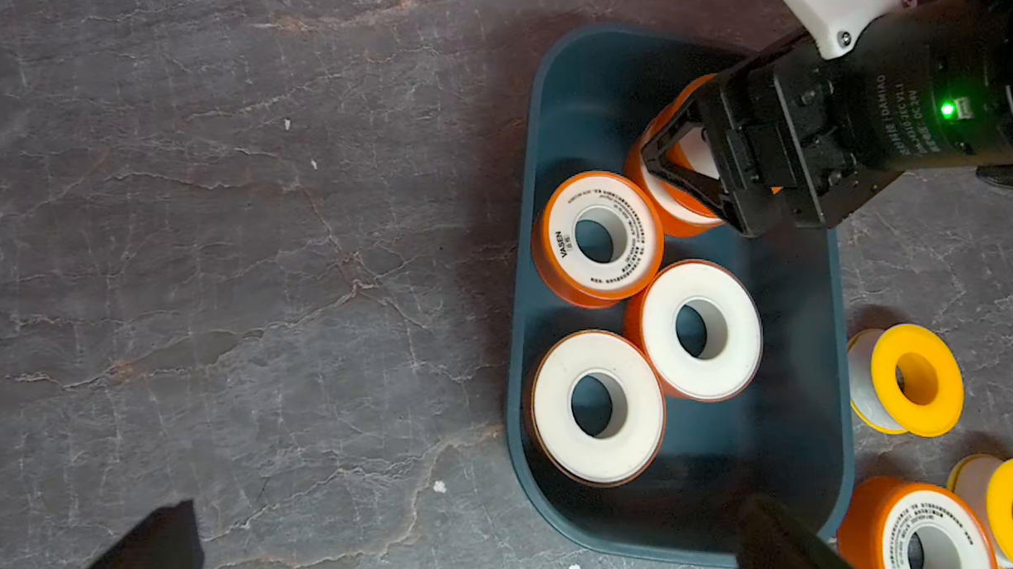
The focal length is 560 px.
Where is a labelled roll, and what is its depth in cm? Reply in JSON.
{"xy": [605, 457], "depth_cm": 27.9}
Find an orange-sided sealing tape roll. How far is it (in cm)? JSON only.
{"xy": [599, 198], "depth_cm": 32.2}
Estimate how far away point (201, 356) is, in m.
0.29
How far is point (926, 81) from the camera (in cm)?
18.8
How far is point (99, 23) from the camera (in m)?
0.34
